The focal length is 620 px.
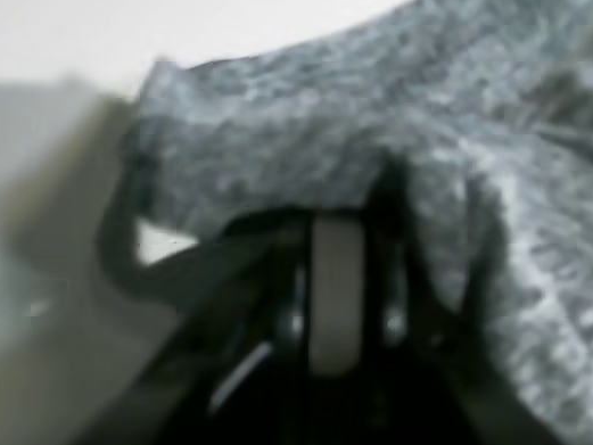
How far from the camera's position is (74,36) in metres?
0.124

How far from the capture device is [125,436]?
0.069 meters

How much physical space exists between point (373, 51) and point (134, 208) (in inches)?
2.23

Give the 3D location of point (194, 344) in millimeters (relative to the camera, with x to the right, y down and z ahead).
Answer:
(-14, 17, 87)

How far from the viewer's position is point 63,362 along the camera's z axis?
0.113 meters

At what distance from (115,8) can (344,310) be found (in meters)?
0.074

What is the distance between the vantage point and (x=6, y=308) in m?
0.114

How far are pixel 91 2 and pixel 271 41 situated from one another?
3.4 centimetres

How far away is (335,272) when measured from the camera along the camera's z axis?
0.102m

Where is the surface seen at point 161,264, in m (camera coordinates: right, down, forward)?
(-0.025, 0.008, 0.118)

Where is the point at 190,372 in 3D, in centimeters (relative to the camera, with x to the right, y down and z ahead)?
(-1.4, 2.0, 8.0)

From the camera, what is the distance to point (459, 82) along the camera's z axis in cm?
13.0

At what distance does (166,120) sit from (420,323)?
56 millimetres

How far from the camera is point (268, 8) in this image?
0.426ft

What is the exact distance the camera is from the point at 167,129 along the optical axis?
109 mm

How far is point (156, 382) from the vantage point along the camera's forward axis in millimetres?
78
